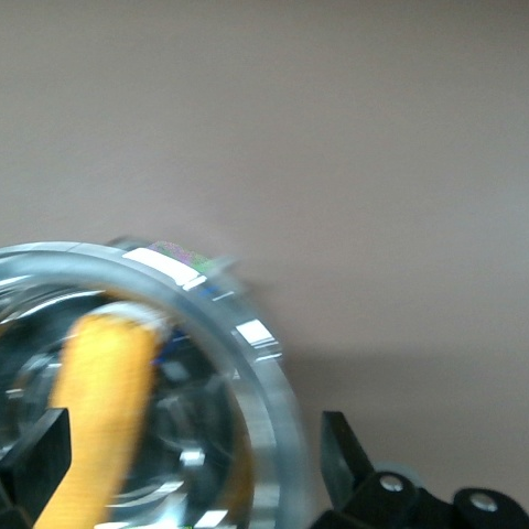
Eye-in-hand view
Measure the sideways offset of the spot at <98, 419> from the jaws. [cm] Leave out the unit. Positive means right.
-6.4
wrist cam: the pot at <258, 365> above or below the jaws' center line, how far
[cm] Leave out the unit. Positive means down.
-1.0
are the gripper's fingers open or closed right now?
open, fingers apart
The spot at <98, 419> — how far ahead of the fingertips along the approach axis? [cm] Leave out the unit.
8.1
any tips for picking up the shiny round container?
grip it firmly by the rim and keep it level so nothing tips out.
Relative to the gripper, how far over to the left or right is the pot at <258, 365>? [cm] Leave out the unit. Count right as positive.
2.5
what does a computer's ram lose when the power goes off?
the data stored in it
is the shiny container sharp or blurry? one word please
blurry
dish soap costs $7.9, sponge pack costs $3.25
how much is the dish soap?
$7.9
